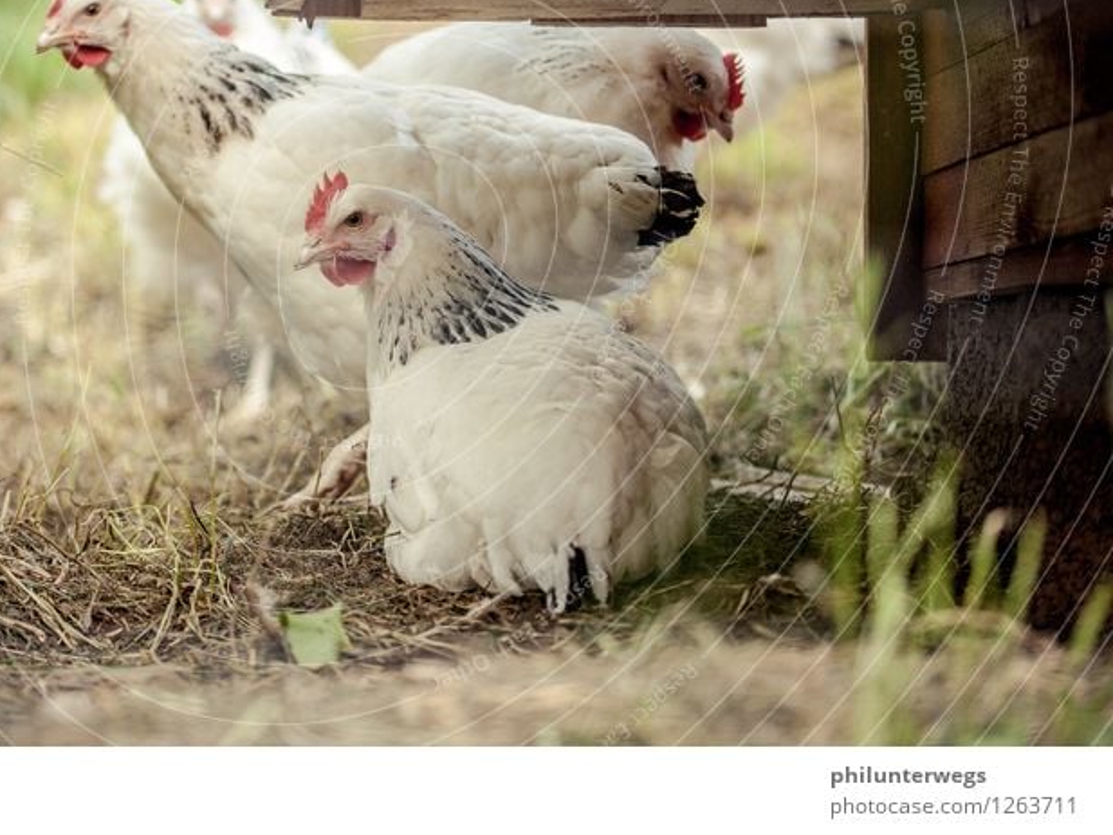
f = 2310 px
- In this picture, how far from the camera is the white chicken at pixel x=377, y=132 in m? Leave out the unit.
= 1.40
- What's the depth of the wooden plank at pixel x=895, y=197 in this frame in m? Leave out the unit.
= 1.54
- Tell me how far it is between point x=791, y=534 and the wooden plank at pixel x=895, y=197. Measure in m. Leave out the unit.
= 0.25
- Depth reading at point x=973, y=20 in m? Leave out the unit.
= 1.44
